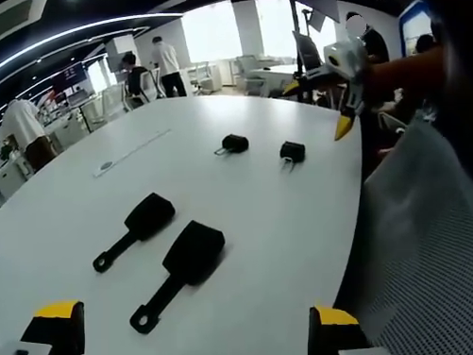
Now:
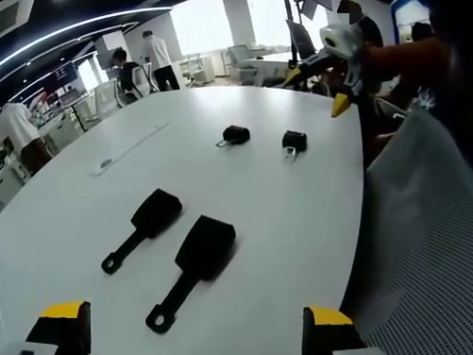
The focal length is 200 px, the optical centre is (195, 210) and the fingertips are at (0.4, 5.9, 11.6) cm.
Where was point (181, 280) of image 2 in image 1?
[168, 283]
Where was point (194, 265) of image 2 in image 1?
[180, 269]
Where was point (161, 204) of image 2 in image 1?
[154, 208]
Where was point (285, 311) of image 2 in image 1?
[272, 317]
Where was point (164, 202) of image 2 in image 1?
[157, 206]
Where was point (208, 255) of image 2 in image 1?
[195, 260]
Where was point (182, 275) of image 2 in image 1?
[169, 277]
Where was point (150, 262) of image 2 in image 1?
[140, 263]
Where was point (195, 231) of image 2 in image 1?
[184, 237]
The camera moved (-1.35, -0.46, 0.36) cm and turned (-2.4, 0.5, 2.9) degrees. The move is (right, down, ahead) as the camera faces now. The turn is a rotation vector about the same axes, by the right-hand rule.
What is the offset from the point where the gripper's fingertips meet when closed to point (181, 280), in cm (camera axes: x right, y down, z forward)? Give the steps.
Same point in image 1: (168, 283)
Lens distortion: small
Without the rotation = (168, 283) rotated by (2.4, -0.5, -2.9) degrees = (170, 275)
Parallax in x = 170 − 181 = -11 px
Pixels from centre = 170 − 195 = -25 px
Depth = (focal length × move right − pixels from centre × move ahead) / parallax = (200 × (-1.35) − (-25) × 0.36) / (-11) = (-270 − (-9)) / (-11) = -261 / (-11) = 23.7 cm
Right of the camera ≈ -1.7 cm
Down from the camera ≈ 8.7 cm
From the fingertips = (right, down, depth) − fingertips = (-1.7, 8.7, 23.7) − (0.4, 5.9, 11.6) = (-2.1, 2.8, 12.1) cm
Would the fingertips close on that exact spot? no
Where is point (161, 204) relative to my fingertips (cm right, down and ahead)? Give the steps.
Same point in image 1: (154, 208)
Lens distortion: small
Without the rotation = (154, 208) rotated by (2.4, -0.5, -2.9) degrees = (152, 202)
Parallax in x = 152 − 161 = -9 px, too small to triangulate
Estimated depth ≈ 30.9 cm
Right of the camera = (x − centre x) × depth / focal length = (161 − 195) × 30.9 / 200 = -5.3 cm
Down from the camera = (y − centre y) × depth / focal length = (204 − 210) × 30.9 / 200 = -0.9 cm
From the fingertips = (right, down, depth) − fingertips = (-5.3, -0.9, 30.9) − (0.4, 5.9, 11.6) = (-5.7, -6.8, 19.3) cm
Would the fingertips close on that exact spot? no
